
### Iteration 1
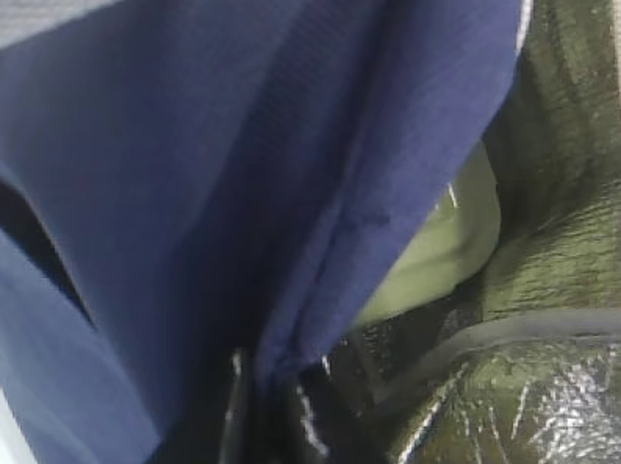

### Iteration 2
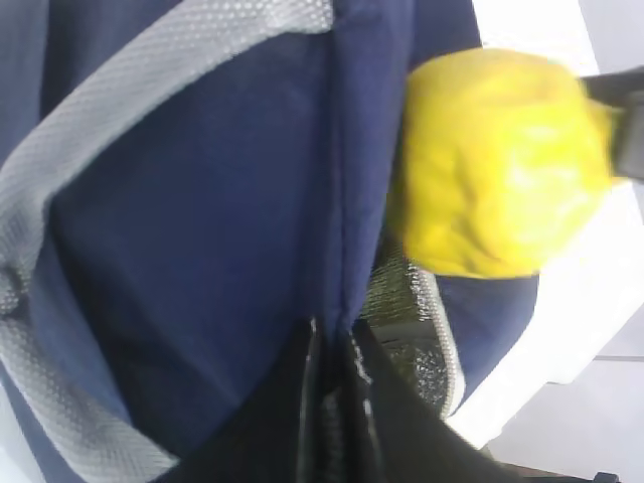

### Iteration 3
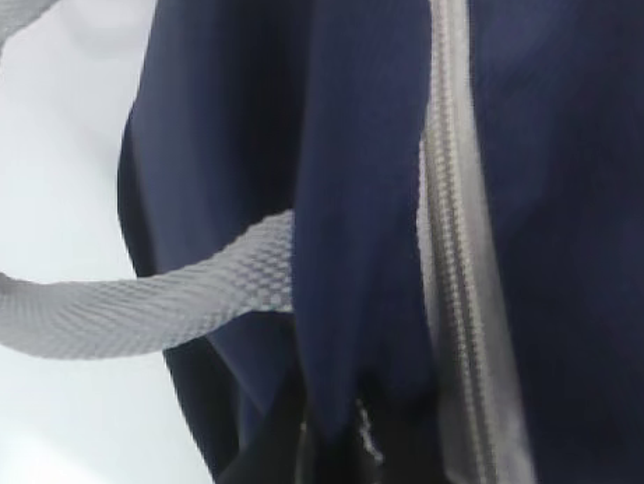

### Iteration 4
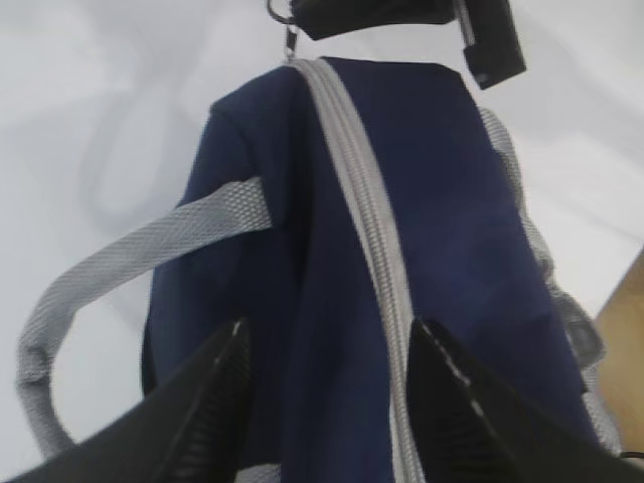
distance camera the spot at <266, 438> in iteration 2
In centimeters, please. 7.0 cm.
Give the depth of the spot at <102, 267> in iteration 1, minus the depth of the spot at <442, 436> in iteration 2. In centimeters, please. 7.0 cm.
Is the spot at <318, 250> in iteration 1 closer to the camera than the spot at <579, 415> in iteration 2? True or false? True.
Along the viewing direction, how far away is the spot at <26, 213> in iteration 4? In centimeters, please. 36.6 cm.
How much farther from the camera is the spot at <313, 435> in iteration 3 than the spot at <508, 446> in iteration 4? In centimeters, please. 2.6 cm.
